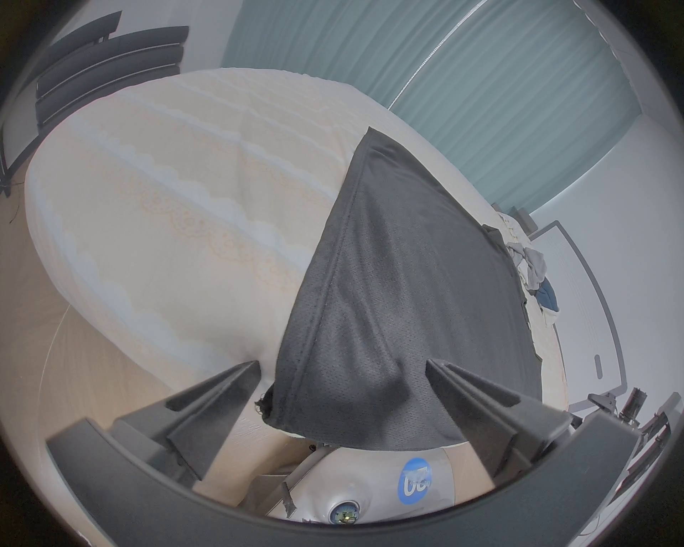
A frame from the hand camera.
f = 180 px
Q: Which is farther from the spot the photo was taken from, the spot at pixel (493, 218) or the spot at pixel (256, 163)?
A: spot at pixel (493, 218)
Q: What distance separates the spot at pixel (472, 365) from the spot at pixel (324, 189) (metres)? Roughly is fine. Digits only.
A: 0.22
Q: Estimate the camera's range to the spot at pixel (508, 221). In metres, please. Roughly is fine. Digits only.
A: 1.16
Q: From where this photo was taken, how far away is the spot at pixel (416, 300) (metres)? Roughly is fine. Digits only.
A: 0.14
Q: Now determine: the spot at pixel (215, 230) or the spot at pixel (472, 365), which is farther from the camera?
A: spot at pixel (472, 365)
